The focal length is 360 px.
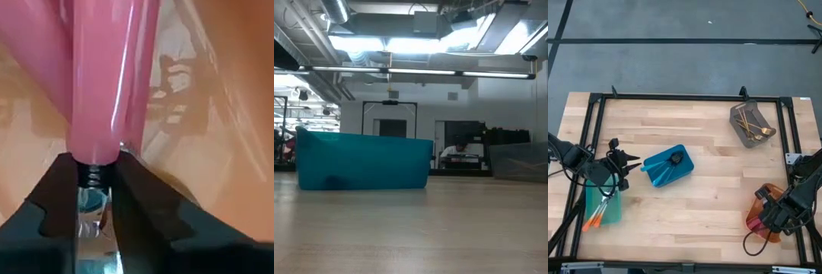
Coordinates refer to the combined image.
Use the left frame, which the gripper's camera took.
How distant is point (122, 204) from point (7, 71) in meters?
0.07

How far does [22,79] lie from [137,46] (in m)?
0.05

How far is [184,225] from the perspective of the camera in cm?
6.9

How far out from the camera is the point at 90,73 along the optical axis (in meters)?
0.09

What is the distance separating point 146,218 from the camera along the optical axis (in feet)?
0.24

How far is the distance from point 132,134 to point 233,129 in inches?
2.12

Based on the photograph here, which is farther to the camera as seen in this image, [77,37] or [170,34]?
[170,34]

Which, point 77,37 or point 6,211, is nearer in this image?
point 77,37

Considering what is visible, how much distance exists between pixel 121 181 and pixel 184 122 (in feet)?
0.20

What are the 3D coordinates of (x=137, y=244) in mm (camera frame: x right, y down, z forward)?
(0, 23, 82)

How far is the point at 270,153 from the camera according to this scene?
0.502 ft

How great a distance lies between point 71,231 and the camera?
6.5cm

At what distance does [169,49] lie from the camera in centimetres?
13.4

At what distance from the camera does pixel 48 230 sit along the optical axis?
0.06m

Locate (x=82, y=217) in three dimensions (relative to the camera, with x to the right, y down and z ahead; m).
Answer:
(-0.014, 0.021, 0.095)

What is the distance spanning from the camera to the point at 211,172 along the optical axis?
6.00 inches

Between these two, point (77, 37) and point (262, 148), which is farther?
point (262, 148)
